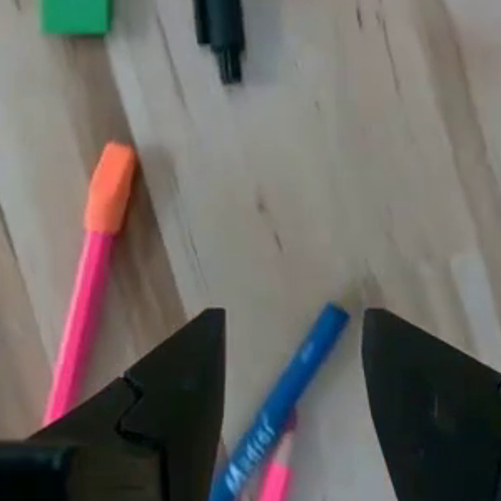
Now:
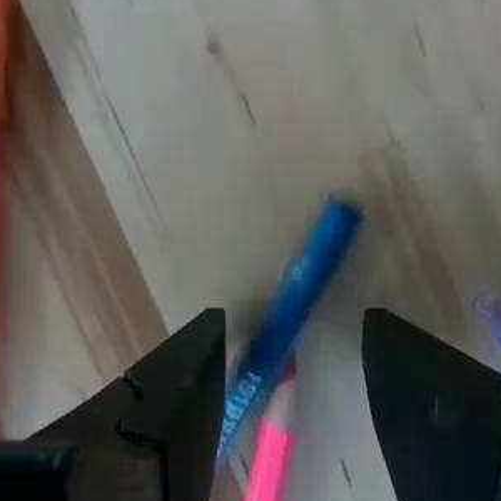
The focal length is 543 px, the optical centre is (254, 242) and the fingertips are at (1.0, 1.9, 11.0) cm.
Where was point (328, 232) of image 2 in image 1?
[326, 328]
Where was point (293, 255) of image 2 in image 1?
[302, 343]
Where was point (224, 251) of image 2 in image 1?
[254, 337]
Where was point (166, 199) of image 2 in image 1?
[219, 300]
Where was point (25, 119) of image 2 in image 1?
[132, 237]
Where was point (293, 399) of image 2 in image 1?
[292, 446]
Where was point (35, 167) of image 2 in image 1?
[133, 270]
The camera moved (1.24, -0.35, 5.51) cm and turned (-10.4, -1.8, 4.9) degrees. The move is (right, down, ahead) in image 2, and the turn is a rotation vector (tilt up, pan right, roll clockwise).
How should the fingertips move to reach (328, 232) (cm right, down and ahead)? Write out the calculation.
Same point in image 1: (326, 328)
Lens distortion: small
With the camera's turn undone = (326, 328) rotated by (10.4, 1.8, -4.9) degrees = (345, 222)
Shift in x = 345 − 328 = 17 px
Pixels from centre = 345 − 254 = 91 px
Depth = (focal length × move right − pixels from centre × move ahead) / shift = (543 × 1.24 − 91 × 5.51) / 17 = (673.32 − 501.41) / 17 = 171.91 / 17 = 10.1 cm
Right of the camera = (x − centre x) × depth / focal length = (328 − 254) × 10.1 / 543 = 1.4 cm
Down from the camera = (y − centre y) × depth / focal length = (232 − 242) × 10.1 / 543 = -0.2 cm
Offset = (right, down, depth) − fingertips = (1.4, -0.2, 10.1) − (1.0, 1.9, 11.0) = (0.4, -2.1, -0.9) cm
Between the fingers? no
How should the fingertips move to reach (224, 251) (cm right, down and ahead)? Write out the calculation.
Same point in image 1: (254, 337)
Lens distortion: small
With the camera's turn undone = (254, 337) rotated by (10.4, 1.8, -4.9) degrees = (275, 237)
Shift in x = 275 − 224 = 51 px
Pixels from centre = 275 − 254 = 21 px
Depth = (focal length × move right − pixels from centre × move ahead) / shift = (543 × 1.24 − 21 × 5.51) / 51 = (673.32 − 115.71) / 51 = 557.61 / 51 = 10.9 cm
Right of the camera = (x − centre x) × depth / focal length = (224 − 254) × 10.9 / 543 = -0.6 cm
Down from the camera = (y − centre y) × depth / focal length = (251 − 242) × 10.9 / 543 = 0.2 cm
Offset = (right, down, depth) − fingertips = (-0.6, 0.2, 10.9) − (1.0, 1.9, 11.0) = (-1.6, -1.7, -0.1) cm
Between the fingers? maybe
